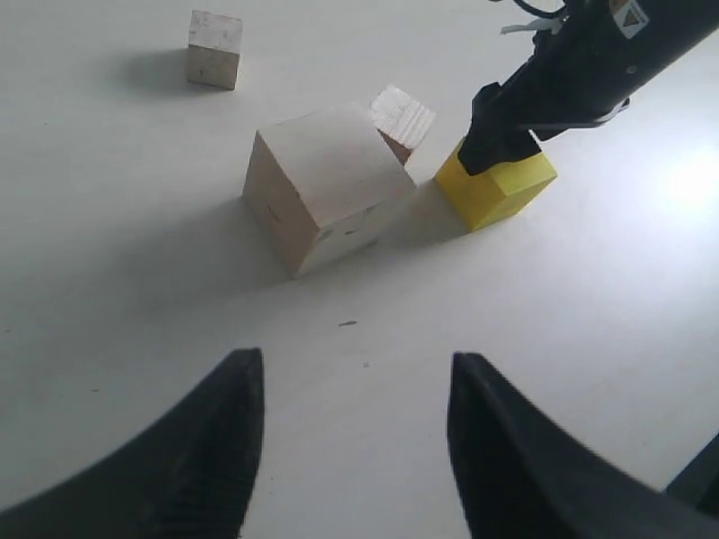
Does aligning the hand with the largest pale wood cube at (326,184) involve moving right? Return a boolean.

false

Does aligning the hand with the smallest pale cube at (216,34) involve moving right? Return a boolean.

false

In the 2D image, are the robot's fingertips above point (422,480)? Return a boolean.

True.

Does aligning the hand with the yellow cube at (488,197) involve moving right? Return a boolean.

true

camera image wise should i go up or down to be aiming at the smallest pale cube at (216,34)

In image space, the end effector points at the smallest pale cube at (216,34) after moving up.

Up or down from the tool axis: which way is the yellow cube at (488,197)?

For pointing at the yellow cube at (488,197), the required vertical shift in the tool frame is down.

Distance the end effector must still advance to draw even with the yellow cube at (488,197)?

Along where the gripper points, the separation between its tips and the yellow cube at (488,197) is 317 millimetres.

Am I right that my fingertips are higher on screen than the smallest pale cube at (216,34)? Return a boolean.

False.

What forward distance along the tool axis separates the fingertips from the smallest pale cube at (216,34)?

Along the gripper's pointing direction, the smallest pale cube at (216,34) lies ahead of the fingertips by 359 millimetres.

